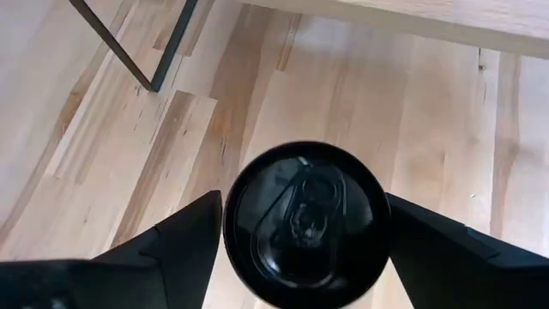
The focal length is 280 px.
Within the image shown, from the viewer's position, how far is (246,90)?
0.914ft

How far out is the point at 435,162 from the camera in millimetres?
255

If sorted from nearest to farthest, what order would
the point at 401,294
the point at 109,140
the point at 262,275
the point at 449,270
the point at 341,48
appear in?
the point at 449,270
the point at 262,275
the point at 401,294
the point at 109,140
the point at 341,48

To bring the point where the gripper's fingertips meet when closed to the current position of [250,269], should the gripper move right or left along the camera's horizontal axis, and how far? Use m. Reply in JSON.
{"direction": "left", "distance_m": 0.020}

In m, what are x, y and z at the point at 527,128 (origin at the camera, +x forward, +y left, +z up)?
(0.264, -0.237, 0.025)

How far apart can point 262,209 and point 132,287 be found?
50 mm

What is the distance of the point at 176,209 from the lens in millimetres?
245

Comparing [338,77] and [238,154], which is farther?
[338,77]

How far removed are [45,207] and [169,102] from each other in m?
0.143

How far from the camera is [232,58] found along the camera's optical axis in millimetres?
290

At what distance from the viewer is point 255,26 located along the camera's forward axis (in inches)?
11.88

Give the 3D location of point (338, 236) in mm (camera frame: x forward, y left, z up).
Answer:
(92, -19, -27)

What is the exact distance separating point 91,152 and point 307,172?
25.0cm

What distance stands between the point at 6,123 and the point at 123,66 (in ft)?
0.402

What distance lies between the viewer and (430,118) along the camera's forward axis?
268mm

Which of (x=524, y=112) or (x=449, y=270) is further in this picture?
(x=524, y=112)

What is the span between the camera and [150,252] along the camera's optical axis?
6.0 centimetres

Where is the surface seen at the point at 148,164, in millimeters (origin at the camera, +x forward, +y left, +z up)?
(257, 122, -9)

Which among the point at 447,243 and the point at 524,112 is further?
the point at 524,112

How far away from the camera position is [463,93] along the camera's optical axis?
0.902 ft

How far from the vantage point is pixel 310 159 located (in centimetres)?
9.8

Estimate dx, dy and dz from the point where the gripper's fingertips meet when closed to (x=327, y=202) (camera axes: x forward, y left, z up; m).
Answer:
(-0.014, -0.006, 0.002)

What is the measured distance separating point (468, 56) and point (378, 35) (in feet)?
0.312

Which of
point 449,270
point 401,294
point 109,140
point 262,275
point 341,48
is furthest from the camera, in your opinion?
point 341,48

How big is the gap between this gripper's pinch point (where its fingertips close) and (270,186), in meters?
0.021

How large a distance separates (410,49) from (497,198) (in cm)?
16.7

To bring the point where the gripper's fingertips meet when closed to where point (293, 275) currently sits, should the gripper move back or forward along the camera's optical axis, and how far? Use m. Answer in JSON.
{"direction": "back", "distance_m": 0.019}
